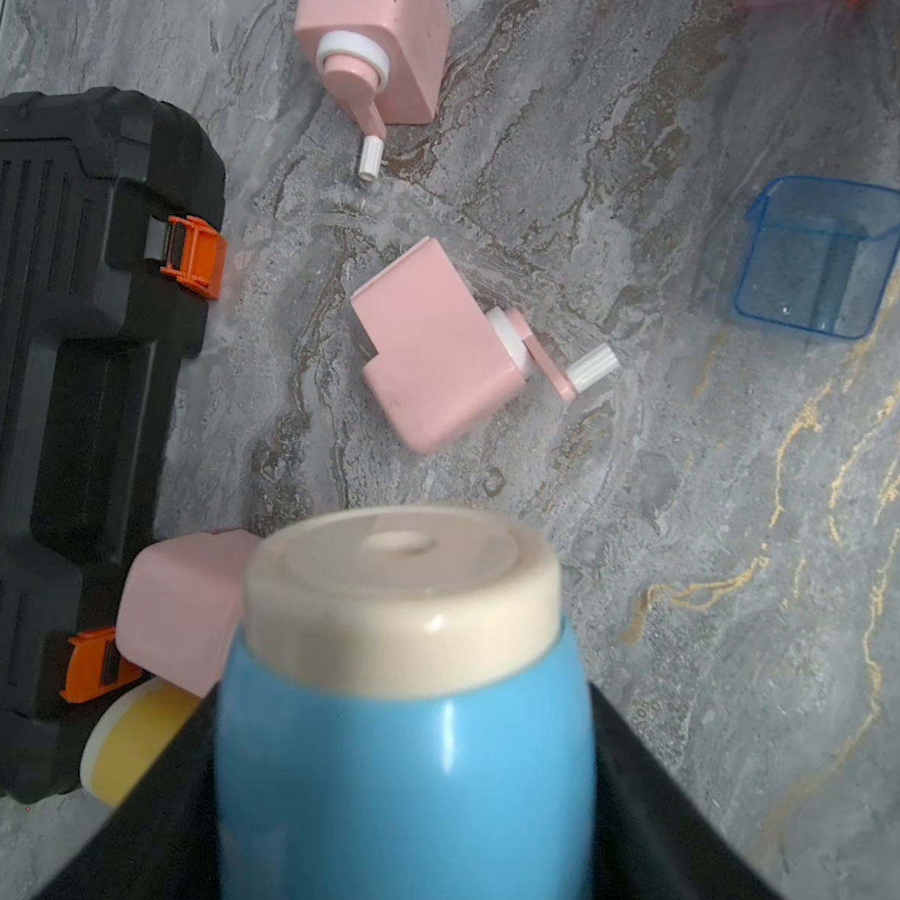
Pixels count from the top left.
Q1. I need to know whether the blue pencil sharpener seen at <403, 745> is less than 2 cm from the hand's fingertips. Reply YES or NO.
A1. NO

